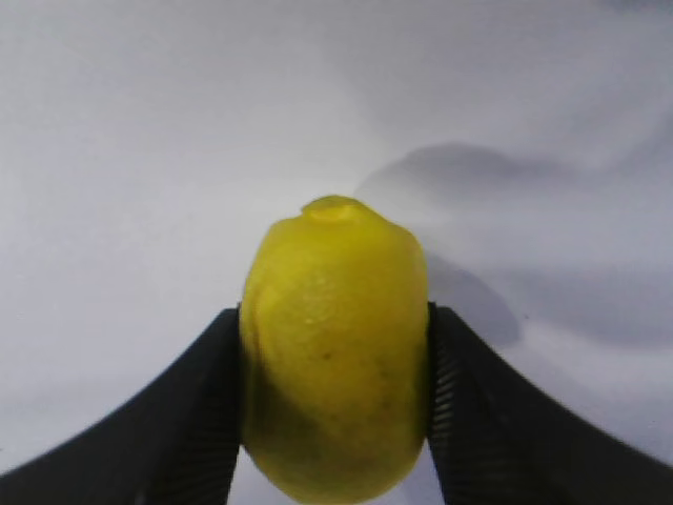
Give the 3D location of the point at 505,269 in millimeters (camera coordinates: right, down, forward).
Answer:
(48, 11, 150)

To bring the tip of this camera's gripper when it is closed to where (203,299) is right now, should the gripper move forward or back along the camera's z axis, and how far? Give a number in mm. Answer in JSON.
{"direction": "forward", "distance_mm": 35}

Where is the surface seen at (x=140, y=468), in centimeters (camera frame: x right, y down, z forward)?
(-2.4, 2.8, 6.2)

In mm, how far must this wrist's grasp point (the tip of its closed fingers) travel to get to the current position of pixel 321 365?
28

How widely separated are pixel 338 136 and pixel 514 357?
0.09 m

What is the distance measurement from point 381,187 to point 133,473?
0.10m

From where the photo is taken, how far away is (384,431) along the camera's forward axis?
96mm

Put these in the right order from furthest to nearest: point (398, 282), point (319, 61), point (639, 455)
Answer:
point (319, 61), point (398, 282), point (639, 455)

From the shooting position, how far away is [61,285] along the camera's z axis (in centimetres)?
15.7

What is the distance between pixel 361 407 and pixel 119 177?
0.10m

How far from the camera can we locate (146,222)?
0.15 meters

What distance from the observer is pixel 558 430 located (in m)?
0.07

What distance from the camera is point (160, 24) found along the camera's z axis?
13.7cm

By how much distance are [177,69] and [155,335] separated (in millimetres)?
79

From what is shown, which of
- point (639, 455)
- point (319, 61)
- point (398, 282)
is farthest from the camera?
point (319, 61)

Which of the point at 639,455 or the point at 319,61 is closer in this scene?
the point at 639,455

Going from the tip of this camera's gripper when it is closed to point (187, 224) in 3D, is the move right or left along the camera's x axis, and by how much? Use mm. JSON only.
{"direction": "left", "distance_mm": 43}

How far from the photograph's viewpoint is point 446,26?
133mm

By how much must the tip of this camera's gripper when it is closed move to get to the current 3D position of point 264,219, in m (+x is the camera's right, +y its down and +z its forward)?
(-0.020, -0.029, 0.027)

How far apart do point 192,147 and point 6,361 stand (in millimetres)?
94

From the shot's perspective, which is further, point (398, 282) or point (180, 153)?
point (180, 153)

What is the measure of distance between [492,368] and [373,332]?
0.84 inches

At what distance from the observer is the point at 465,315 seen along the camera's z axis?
0.15 m

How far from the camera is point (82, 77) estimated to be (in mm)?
140

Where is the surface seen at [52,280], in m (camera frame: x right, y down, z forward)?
(-0.087, 0.014, 0.157)

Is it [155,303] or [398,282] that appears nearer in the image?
[398,282]

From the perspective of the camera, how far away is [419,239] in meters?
0.15
